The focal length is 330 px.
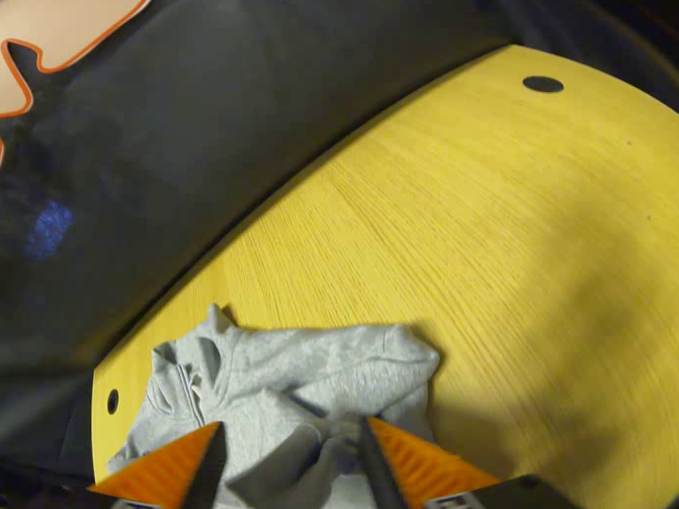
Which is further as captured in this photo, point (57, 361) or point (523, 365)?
point (57, 361)

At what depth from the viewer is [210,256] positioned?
43.1 cm

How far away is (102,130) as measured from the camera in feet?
0.81

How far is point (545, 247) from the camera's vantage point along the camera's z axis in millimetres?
204

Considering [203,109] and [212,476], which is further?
[203,109]

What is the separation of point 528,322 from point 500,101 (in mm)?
296

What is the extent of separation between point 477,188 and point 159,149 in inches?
12.86

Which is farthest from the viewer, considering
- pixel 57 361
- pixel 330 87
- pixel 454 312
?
pixel 57 361

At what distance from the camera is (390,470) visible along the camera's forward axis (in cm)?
8.6

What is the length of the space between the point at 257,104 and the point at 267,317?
0.869 ft

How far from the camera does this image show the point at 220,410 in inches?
10.02

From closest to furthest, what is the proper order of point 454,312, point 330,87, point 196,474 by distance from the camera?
point 196,474 < point 454,312 < point 330,87

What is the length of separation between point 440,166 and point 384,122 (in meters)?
0.14

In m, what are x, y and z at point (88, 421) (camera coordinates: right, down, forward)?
(-0.593, 0.439, 0.477)

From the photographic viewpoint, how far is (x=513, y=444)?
0.473 ft

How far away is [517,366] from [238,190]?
0.35 metres

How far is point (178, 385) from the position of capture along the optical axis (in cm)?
30.1

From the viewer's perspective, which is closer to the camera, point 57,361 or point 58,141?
point 58,141

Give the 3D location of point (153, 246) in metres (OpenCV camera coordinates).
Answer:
(-0.244, -0.019, 0.371)

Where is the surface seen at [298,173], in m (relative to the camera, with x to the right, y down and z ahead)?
(-0.051, -0.126, 0.418)

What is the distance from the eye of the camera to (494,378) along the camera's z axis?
176 millimetres

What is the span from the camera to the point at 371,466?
9.7cm

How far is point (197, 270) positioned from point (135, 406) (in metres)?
0.27
